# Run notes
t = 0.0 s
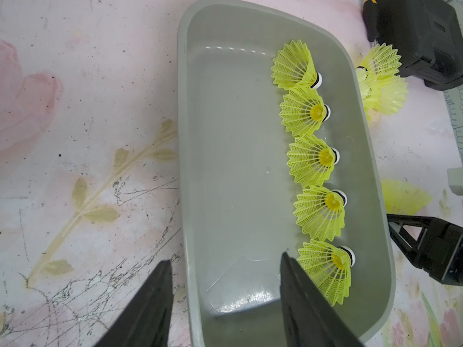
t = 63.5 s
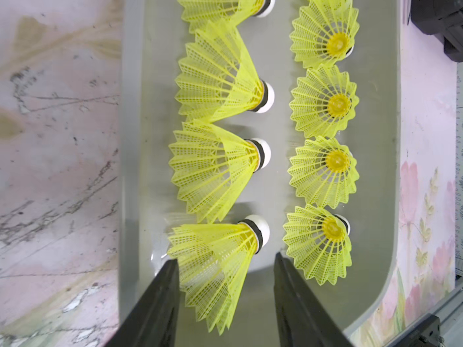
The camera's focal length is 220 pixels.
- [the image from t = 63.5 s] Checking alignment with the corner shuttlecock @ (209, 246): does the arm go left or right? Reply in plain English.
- Confirmed: left.
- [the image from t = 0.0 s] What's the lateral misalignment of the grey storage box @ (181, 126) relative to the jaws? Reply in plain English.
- 4 cm left or so.
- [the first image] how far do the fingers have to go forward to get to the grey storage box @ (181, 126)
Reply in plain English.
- About 12 cm along the axis.
